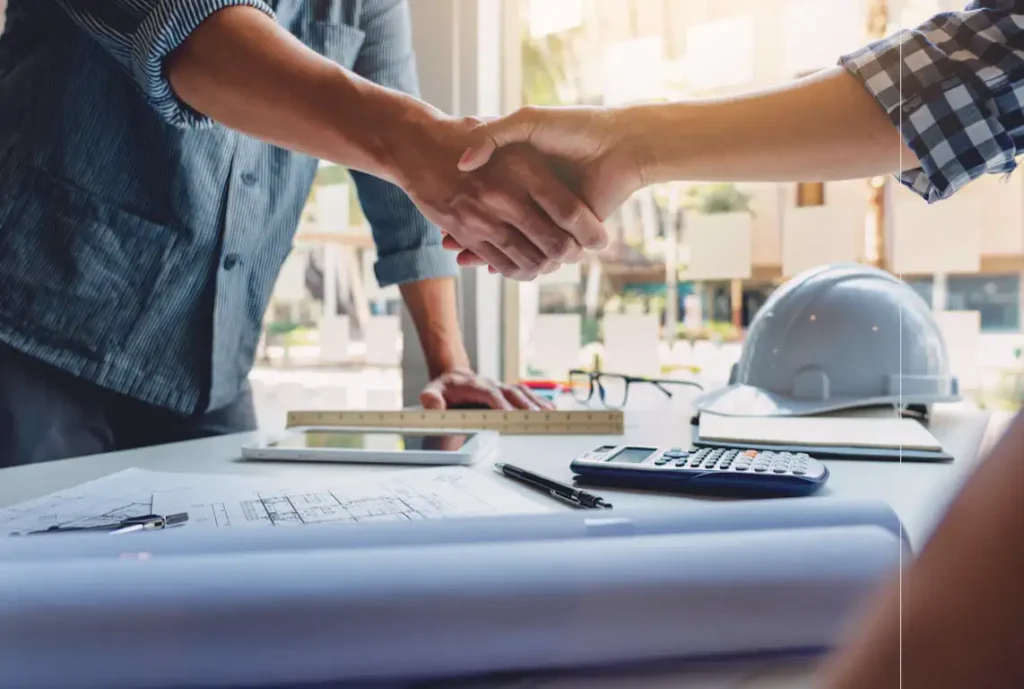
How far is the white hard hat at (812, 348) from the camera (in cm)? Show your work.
Opposite edges: (696, 405), (958, 383)
Actual span ≈ 31.3 cm
Span in the image = √((958 - 696)² + (405 - 383)²) = 263 px
Focal length ≈ 710 px
Distance from the camera = focal length · actual span / span in the image = 710 · 31.3 / 263 = 84.5 cm
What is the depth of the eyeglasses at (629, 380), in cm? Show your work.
Opposite edges: (568, 375), (702, 391)
Actual span ≈ 21.3 cm
Span in the image = √((702 - 568)² + (391 - 375)²) = 135 px
Distance from the camera = focal length · actual span / span in the image = 710 · 21.3 / 135 = 112.0 cm
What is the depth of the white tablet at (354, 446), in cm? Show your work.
Opposite edges: (243, 445), (493, 451)
Actual span ≈ 23.1 cm
Span in the image = √((493 - 243)² + (451 - 445)²) = 250 px
Distance from the camera = focal length · actual span / span in the image = 710 · 23.1 / 250 = 65.6 cm
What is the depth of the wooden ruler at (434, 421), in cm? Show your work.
Opposite edges: (285, 421), (624, 421)
Actual span ≈ 38.8 cm
Span in the image = 624 - 285 = 339 px
Distance from the camera = focal length · actual span / span in the image = 710 · 38.8 / 339 = 81.3 cm
